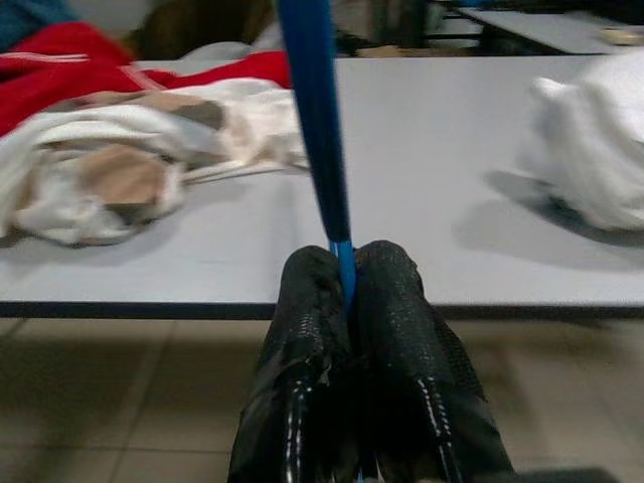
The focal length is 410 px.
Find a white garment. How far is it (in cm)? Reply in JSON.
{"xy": [585, 148], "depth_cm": 28.6}
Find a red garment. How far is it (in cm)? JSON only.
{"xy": [50, 62], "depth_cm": 40.6}
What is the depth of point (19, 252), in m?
0.267
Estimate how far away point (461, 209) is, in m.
0.331
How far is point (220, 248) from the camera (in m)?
0.283
